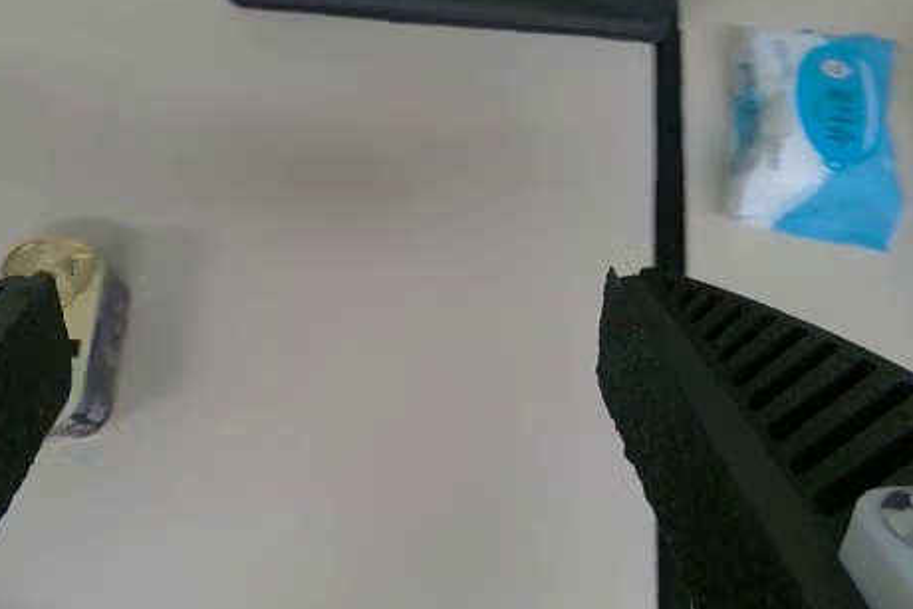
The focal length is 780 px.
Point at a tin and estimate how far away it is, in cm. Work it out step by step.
Pixel: (98, 344)
Edge pixels: (50, 237), (107, 418)
Size in pixels = sqrt((107 - 50)^2 + (418 - 237)^2) = 190 px
True size ≈ 10.4 cm
Depth = focal length * true size / size in pixels = 780 * 10.4 / 190 = 42.7 cm
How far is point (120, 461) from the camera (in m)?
0.420
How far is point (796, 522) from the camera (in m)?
0.068
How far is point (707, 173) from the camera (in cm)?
47.7
